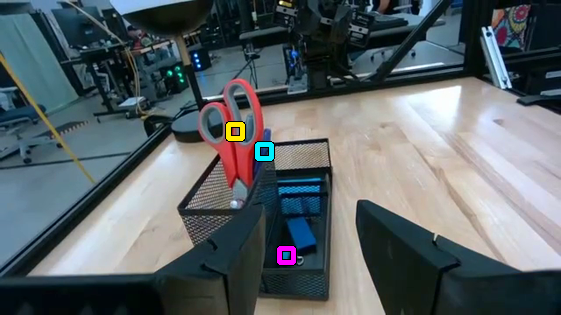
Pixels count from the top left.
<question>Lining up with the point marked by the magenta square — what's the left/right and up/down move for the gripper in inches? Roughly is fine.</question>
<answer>left: 0, then down: 5</answer>
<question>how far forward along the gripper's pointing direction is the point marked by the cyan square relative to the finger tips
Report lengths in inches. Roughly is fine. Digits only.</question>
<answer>7</answer>
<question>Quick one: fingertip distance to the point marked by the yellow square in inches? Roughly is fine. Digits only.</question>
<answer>7</answer>
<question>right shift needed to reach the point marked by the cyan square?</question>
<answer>No.</answer>
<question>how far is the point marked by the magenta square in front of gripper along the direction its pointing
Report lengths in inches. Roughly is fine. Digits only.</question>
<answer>5</answer>
